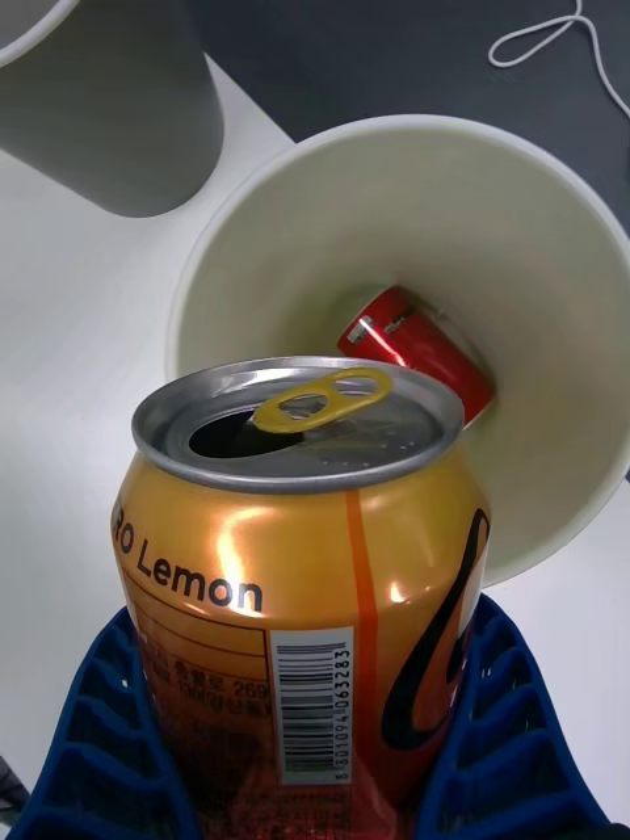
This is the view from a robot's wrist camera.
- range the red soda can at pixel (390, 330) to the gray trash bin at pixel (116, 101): 23.2 cm
